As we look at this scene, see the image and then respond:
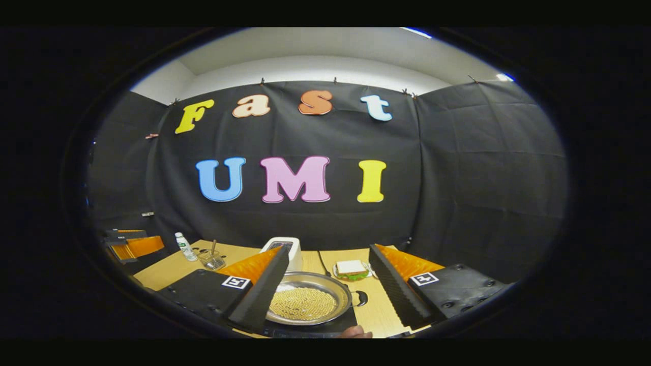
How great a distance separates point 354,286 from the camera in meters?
0.459

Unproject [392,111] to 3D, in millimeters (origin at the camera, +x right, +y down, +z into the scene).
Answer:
(421, -606, 756)

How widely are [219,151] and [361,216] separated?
0.949m

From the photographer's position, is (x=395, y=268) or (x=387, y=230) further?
(x=387, y=230)

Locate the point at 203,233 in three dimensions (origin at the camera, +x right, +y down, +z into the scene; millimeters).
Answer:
(-855, 303, 757)

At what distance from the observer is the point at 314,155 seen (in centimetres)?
76.4

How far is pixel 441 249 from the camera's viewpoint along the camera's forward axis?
0.703 m

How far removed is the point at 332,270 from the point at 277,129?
2.716 ft

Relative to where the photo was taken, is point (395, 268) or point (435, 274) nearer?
point (435, 274)

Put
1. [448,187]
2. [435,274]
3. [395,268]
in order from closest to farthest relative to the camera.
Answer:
[435,274] → [395,268] → [448,187]

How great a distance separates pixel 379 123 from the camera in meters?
0.767

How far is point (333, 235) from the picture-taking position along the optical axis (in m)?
0.845

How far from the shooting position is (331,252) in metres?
0.757

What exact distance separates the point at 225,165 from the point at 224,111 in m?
0.429

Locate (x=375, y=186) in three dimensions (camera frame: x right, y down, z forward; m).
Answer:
(0.275, -0.056, 0.824)

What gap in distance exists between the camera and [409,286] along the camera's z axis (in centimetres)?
6.2

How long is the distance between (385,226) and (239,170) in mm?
928

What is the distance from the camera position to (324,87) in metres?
0.697

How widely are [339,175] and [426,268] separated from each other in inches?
28.98

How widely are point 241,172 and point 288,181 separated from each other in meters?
0.275

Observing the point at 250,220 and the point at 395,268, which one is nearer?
the point at 395,268

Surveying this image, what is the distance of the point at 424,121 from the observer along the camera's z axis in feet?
2.412

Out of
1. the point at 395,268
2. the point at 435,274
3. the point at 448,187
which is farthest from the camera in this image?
the point at 448,187
